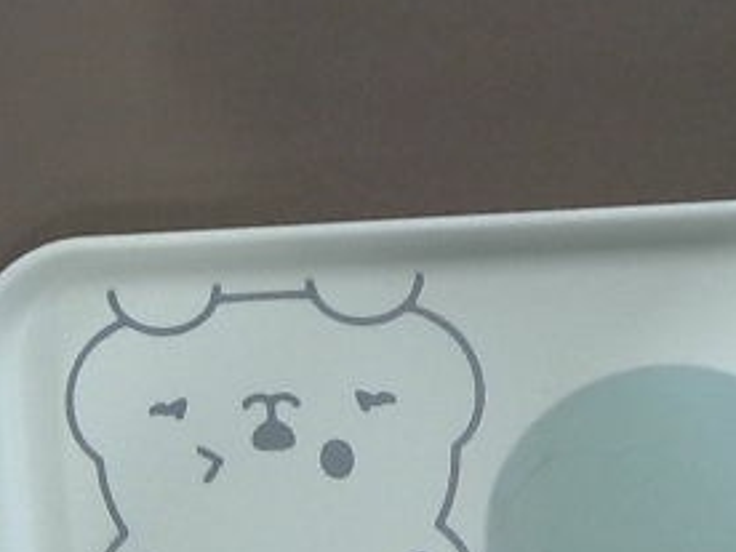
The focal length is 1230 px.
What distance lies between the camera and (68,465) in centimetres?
31.2

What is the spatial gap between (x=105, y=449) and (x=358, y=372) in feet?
0.218

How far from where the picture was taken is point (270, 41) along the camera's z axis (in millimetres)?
297

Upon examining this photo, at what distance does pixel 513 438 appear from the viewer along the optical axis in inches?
11.71

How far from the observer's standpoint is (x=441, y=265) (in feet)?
0.969

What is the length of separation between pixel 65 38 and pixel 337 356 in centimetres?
10.3

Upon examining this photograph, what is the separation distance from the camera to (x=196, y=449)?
0.308m

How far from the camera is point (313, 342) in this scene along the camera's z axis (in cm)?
30.1

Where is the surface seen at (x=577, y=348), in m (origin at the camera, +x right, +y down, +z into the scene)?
(0.050, 0.017, 0.293)

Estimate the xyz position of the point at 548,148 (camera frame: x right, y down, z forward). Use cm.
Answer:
(4.3, -3.0, 29.0)

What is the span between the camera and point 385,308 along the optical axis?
11.74 inches

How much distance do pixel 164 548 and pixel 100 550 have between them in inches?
0.64

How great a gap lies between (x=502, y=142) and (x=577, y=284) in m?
0.038

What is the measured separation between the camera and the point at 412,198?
296 millimetres

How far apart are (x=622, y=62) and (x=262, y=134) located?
3.46 inches

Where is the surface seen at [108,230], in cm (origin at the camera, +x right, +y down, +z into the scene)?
(-6.4, -1.1, 30.6)

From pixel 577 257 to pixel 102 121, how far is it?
0.396 ft

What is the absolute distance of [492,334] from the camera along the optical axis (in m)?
0.296

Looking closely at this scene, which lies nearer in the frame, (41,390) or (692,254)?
(692,254)

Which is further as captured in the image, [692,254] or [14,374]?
[14,374]
